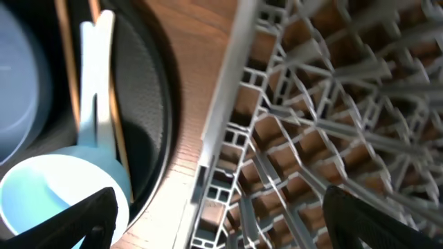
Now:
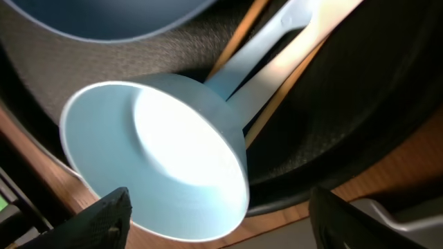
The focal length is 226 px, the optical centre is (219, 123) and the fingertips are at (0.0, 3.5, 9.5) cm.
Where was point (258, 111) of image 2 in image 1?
[114, 140]
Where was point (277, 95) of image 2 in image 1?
[115, 125]
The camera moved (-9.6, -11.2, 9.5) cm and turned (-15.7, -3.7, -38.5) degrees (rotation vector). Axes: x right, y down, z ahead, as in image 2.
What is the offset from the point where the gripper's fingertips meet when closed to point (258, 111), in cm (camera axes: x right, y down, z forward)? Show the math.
Match in image 1: (114, 140)
Lens distortion: small
With the camera's turn undone = (114, 140) rotated by (15.7, 3.7, 38.5) degrees = (158, 15)
Disparity in x = 158 - 258 = -100 px
Pixels from centre = 158 - 219 = -61 px
Depth = (focal length × move right - pixels from centre × move ahead) / disparity = (226 × (-9.6) - (-61) × 9.5) / (-100) = (-2169.6 - (-579.5)) / (-100) = -1590.1 / (-100) = 15.9 cm
Right of the camera = (x - centre x) × depth / focal length = (258 - 219) × 15.9 / 226 = 2.7 cm
Down from the camera = (y - centre y) × depth / focal length = (111 - 123) × 15.9 / 226 = -0.8 cm
From the fingertips = (right, down, depth) - fingertips = (2.7, -0.8, 15.9) - (0.0, 3.5, 9.5) = (2.7, -4.3, 6.4) cm
Would closing now pinch that exact spot? no
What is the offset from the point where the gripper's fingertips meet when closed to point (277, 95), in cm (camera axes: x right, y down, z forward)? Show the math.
Match in image 1: (115, 125)
Lens distortion: small
With the camera's turn undone = (115, 125) rotated by (15.7, 3.7, 38.5) degrees = (167, 2)
Disparity in x = 167 - 277 = -110 px
Pixels from centre = 167 - 219 = -52 px
Depth = (focal length × move right - pixels from centre × move ahead) / disparity = (226 × (-9.6) - (-52) × 9.5) / (-110) = (-2169.6 - (-494)) / (-110) = -1675.6 / (-110) = 15.2 cm
Right of the camera = (x - centre x) × depth / focal length = (277 - 219) × 15.2 / 226 = 3.9 cm
Down from the camera = (y - centre y) × depth / focal length = (95 - 123) × 15.2 / 226 = -1.9 cm
From the fingertips = (right, down, depth) - fingertips = (3.9, -1.9, 15.2) - (0.0, 3.5, 9.5) = (3.9, -5.4, 5.7) cm
Would closing now pinch that exact spot? no
